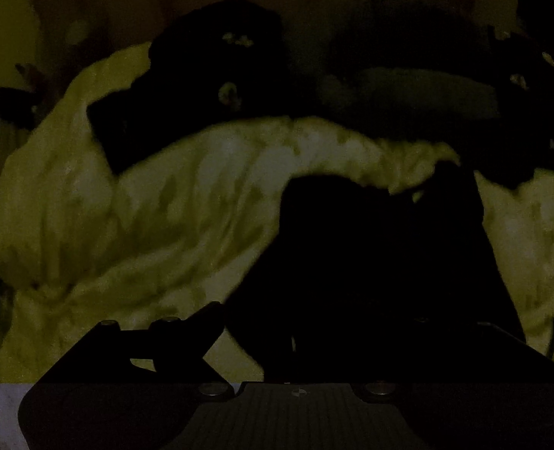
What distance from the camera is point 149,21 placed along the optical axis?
111.4 centimetres

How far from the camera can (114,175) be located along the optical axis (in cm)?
34.8

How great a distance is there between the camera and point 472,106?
0.31 meters

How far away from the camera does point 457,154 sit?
0.37 metres

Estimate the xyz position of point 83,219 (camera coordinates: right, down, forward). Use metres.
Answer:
(-0.280, -0.011, 0.342)

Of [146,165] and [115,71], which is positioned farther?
[115,71]

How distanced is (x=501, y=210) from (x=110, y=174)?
54.9 cm

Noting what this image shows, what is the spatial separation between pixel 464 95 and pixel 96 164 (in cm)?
54.6

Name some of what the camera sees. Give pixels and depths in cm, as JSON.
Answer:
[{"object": "black mass", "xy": [362, 252], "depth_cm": 34.4}]

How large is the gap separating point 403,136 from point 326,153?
13.1 centimetres

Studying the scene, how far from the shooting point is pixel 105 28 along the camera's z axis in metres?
1.03

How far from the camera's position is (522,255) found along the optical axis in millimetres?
277

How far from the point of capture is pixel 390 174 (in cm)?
40.1

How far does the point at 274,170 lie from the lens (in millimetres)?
382

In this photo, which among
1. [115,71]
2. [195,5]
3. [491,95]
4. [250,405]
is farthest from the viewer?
[195,5]

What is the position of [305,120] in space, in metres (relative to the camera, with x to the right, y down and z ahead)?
(0.043, -0.163, 0.424)

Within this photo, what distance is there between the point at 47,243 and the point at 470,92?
69.4 centimetres
